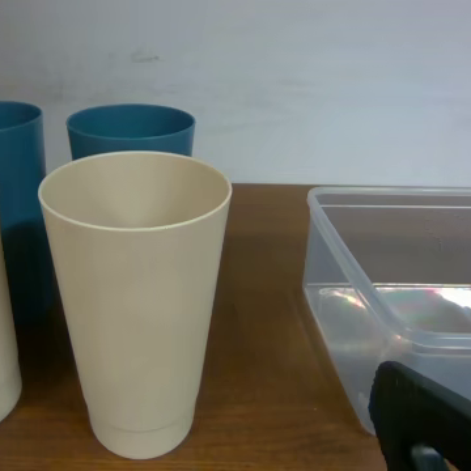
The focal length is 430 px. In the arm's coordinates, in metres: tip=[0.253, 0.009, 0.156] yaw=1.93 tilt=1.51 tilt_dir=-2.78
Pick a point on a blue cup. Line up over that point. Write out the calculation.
Blue cup: at (152, 124)
Going straight down, the gripper lands: below the image
Gap right in the image ≈ -0.017 m
Gap up in the image ≈ 0.266 m
Image right, in the arm's axes = (cos(yaw), sin(yaw)) = (cos(1.93), sin(1.93)) = (-0.352, 0.936)
Image up, in the arm's axes = (-sin(yaw), cos(yaw)) = (-0.936, -0.352)
Move = gap right × image right + gap up × image up = -0.017 × (-0.352, 0.936) + 0.266 × (-0.936, -0.352) = (-0.243, -0.110) m
New position = tip + move = (0.253, 0.009) + (-0.243, -0.110) = (0.010, -0.101) m
Distance to move = √((-0.243)² + (-0.110)²) = 0.267 m
Lined up already (within 0.02 m)? 0.267 ≥ 0.02, so no
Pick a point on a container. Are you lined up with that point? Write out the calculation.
Container: at (446, 281)
Going straight down, the gripper lands: below the image
Gap right in the image ≈ 0.273 m
Gap up in the image ≈ 0.275 m
Image right, in the arm's axes = (cos(yaw), sin(yaw)) = (cos(1.93), sin(1.93)) = (-0.352, 0.936)
Image up, in the arm's axes = (-sin(yaw), cos(yaw)) = (-0.936, -0.352)
Move = gap right × image right + gap up × image up = 0.273 × (-0.352, 0.936) + 0.275 × (-0.936, -0.352) = (-0.353, 0.159) m
New position = tip + move = (0.253, 0.009) + (-0.353, 0.159) = (-0.100, 0.168) m
Distance to move = √((-0.353)² + 0.159²) = 0.387 m
Lined up (within 0.02 m)? 0.387 ≥ 0.02, so no
